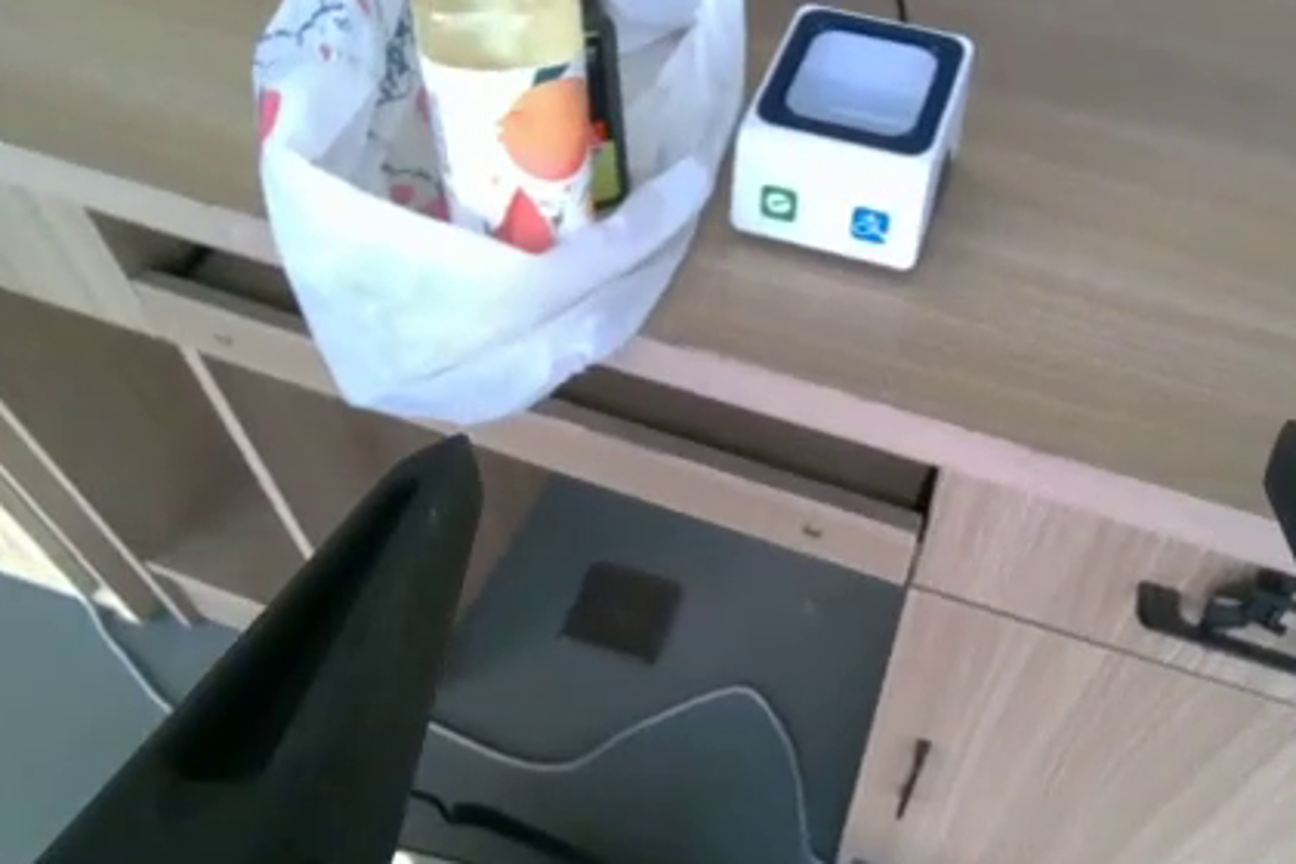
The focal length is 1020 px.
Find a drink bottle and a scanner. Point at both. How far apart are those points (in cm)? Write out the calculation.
Drink bottle: at (492, 75), depth ≈ 36.6 cm
Scanner: at (856, 134), depth ≈ 46.5 cm
Difference in the image plane ≈ 13.9 cm
Depth difference = 46.5 - 36.6 = 9.9 cm
Total distance = sqrt(difference in the image plane^2 + depth difference^2) = sqrt(13.9^2 + 9.9^2) = 17.1 cm
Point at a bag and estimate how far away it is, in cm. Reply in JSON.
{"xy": [473, 257], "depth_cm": 39.8}
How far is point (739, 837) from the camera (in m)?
1.03
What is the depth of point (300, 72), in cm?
39.4
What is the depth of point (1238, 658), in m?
0.48
